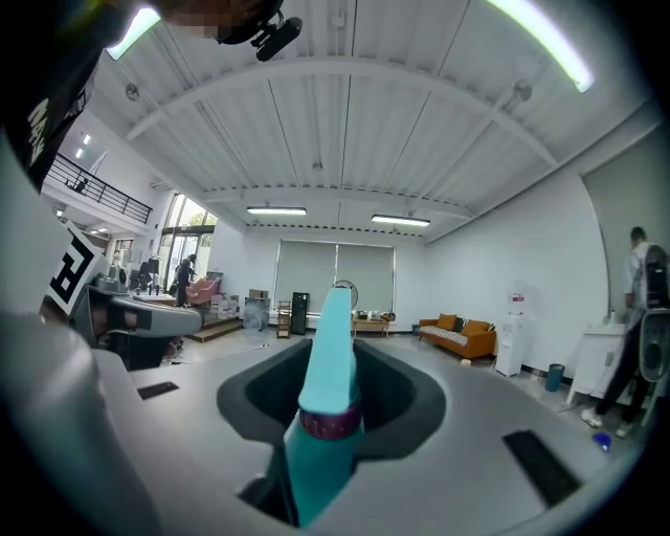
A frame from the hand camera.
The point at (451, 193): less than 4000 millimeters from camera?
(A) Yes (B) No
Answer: A
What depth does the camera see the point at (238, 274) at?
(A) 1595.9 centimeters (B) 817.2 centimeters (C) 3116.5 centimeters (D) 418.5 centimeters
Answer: D
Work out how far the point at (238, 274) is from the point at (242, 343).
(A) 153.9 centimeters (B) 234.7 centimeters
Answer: B
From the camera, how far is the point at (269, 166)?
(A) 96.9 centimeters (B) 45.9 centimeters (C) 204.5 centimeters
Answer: C
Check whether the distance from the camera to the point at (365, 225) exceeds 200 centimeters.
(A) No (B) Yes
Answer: B
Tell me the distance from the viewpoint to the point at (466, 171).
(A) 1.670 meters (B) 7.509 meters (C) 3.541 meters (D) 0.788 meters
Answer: A
